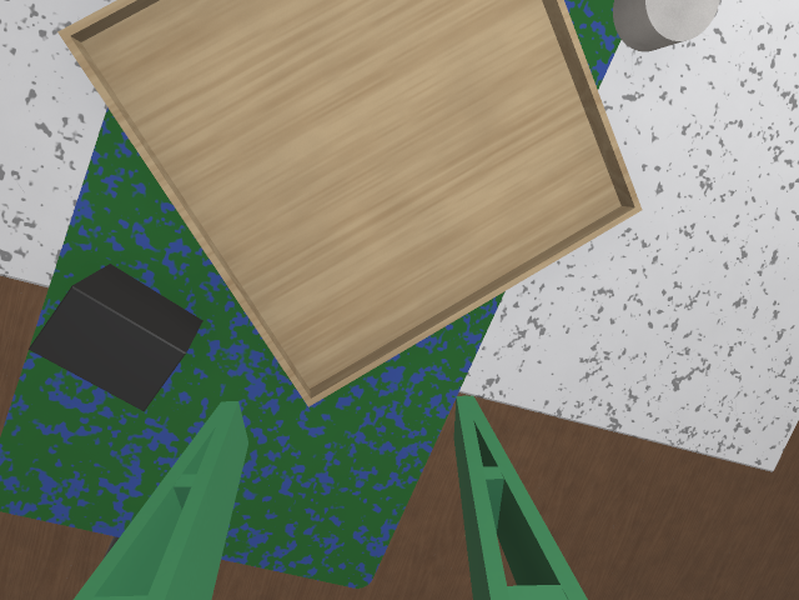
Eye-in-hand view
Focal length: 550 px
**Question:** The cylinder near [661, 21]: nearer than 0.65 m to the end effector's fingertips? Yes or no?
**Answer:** yes

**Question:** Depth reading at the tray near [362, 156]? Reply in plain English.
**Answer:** 0.355 m.

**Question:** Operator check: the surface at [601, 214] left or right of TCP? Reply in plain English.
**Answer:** I'd say right.

